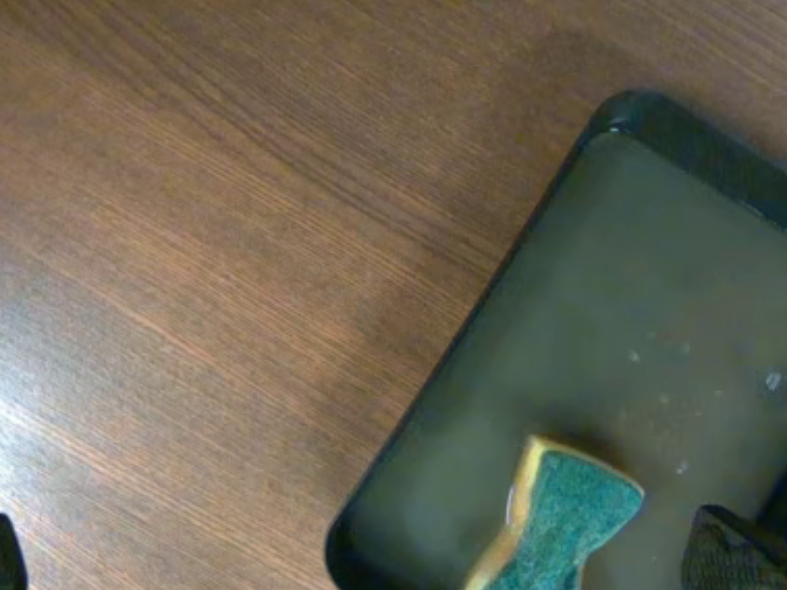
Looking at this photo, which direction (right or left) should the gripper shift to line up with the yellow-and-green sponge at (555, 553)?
right
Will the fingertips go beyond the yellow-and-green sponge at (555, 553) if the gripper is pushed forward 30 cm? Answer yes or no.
yes
